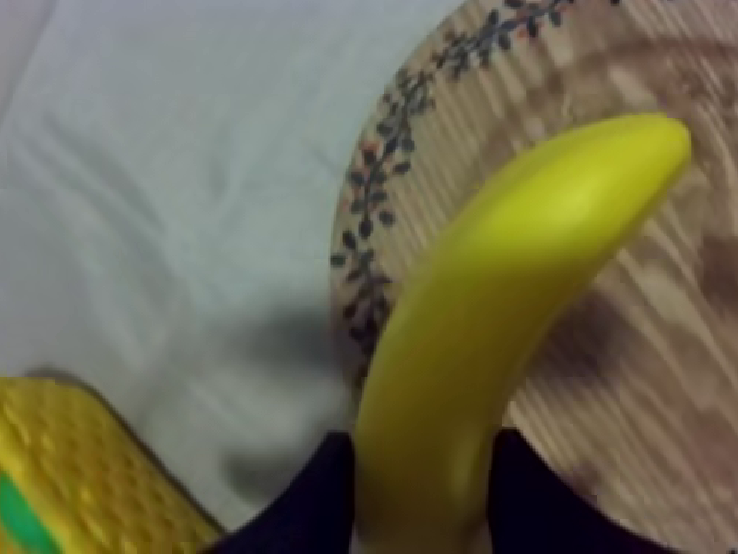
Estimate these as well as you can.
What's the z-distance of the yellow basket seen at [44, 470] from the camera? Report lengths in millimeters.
221 mm
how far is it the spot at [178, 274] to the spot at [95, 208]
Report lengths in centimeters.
8.0 cm
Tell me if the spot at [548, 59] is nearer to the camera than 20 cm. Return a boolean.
false
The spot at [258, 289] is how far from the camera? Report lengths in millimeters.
294 mm
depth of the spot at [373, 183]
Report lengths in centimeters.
26.3 cm
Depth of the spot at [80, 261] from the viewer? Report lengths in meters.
0.335 m
